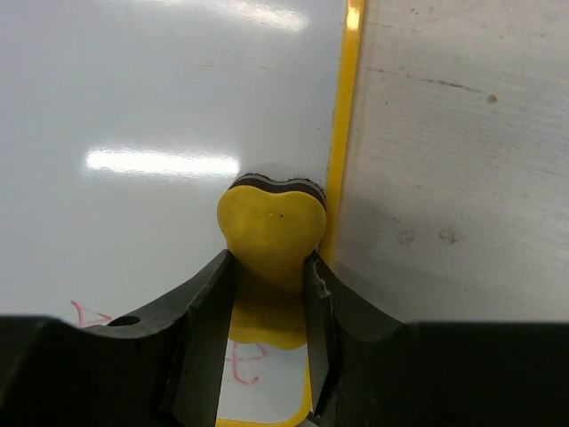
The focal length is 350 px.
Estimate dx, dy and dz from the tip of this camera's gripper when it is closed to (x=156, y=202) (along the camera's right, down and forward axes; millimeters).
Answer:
(-53, -24, 11)

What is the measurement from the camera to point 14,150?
16.1 cm

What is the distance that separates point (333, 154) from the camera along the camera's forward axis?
138 mm

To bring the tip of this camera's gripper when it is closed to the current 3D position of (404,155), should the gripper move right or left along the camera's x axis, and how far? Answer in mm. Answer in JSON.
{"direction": "right", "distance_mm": 50}

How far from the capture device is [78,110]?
15.1 centimetres

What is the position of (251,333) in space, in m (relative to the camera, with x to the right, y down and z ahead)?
(-0.014, 0.049, 0.149)

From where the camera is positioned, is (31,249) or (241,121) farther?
(31,249)

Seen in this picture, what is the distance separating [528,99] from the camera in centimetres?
10.4

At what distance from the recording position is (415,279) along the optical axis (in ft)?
0.46

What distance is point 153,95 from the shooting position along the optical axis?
0.474 feet

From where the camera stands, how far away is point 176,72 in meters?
0.14

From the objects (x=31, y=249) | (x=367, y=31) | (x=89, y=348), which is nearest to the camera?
(x=89, y=348)

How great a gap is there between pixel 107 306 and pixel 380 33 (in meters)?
0.18

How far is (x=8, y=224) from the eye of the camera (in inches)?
6.90

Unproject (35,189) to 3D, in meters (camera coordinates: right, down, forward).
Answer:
(-0.121, -0.014, 0.167)

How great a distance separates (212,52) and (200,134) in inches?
1.31

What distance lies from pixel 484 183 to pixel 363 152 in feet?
0.14

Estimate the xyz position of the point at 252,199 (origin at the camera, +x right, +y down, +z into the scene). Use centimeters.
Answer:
(-1.2, -0.7, 12.7)

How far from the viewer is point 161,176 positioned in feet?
0.51

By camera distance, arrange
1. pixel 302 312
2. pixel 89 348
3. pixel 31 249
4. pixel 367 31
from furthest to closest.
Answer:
pixel 31 249 → pixel 302 312 → pixel 367 31 → pixel 89 348

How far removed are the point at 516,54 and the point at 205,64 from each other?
108mm

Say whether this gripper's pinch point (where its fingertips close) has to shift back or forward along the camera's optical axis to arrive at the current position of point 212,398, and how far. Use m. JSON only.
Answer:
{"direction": "back", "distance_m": 0.051}

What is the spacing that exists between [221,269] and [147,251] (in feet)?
0.23

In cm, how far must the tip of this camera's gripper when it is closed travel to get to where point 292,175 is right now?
3.7

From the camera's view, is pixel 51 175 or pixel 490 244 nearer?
pixel 490 244
